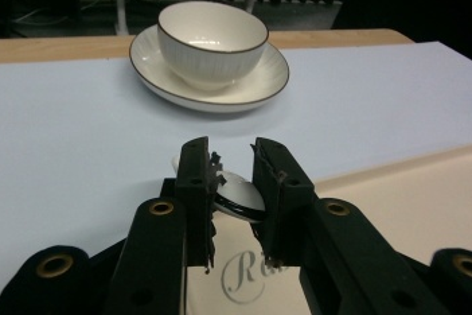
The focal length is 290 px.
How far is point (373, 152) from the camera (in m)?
0.305
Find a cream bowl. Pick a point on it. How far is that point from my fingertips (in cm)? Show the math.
Where the fingertips would meet: at (231, 170), depth ≈ 11.2 cm
Cream bowl: at (213, 35), depth ≈ 34.2 cm
Ahead = object depth - fingertip depth = 34.2 - 11.2 = 23.0 cm
Right of the fingertips ≈ 0.1 cm
Down from the fingertips ≈ -14.5 cm
Total distance = √(ahead² + right² + down²) = √(23.0² + 0.1² + (-14.5)²) = 27.2 cm
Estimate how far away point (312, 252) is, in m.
0.075
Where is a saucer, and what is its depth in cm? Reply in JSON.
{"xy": [250, 92], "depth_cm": 33.7}
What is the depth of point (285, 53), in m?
0.427
